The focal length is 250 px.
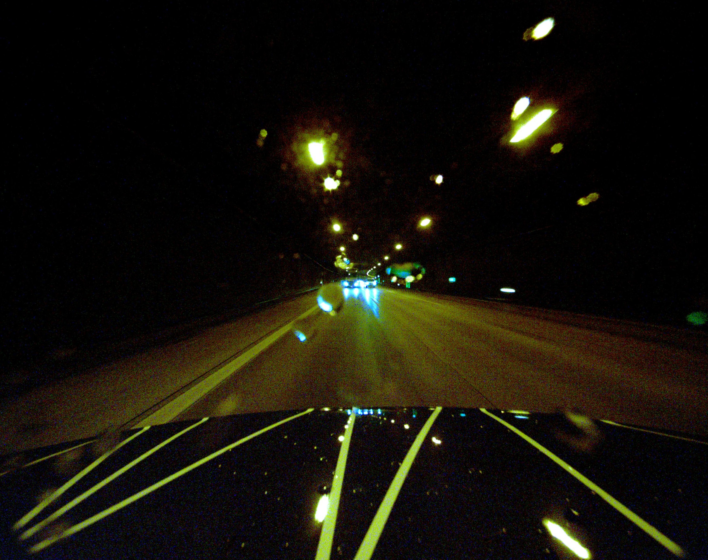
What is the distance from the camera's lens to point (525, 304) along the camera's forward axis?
44.6ft

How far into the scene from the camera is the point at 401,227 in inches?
807

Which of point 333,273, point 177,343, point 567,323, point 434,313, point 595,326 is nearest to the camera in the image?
point 177,343

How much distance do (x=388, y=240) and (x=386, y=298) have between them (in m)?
8.03

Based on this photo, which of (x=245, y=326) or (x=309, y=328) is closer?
(x=309, y=328)

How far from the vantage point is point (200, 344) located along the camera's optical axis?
6.82m

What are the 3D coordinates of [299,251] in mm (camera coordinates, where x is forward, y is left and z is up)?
(25701, 5757, 3199)

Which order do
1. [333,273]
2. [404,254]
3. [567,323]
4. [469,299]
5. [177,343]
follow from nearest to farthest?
1. [177,343]
2. [567,323]
3. [469,299]
4. [404,254]
5. [333,273]

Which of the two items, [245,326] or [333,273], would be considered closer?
[245,326]

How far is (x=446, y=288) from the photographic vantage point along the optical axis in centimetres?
2732

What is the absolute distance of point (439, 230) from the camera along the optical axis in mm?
21816

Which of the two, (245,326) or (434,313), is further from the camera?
(434,313)

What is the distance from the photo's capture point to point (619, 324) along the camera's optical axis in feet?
26.6

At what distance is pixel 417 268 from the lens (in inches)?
1576

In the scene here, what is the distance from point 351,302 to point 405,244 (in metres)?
13.4

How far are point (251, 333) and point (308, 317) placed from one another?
338 centimetres

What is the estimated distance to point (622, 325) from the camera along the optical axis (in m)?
7.89

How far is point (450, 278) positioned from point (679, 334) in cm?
1990

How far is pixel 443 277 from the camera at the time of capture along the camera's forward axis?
28.4 m

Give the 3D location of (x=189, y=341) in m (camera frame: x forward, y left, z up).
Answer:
(7.20, 4.82, -1.70)

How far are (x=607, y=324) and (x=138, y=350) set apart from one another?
13480mm

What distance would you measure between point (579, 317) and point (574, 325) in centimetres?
206

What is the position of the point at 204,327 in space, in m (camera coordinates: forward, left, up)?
(8.73, 5.31, -1.56)
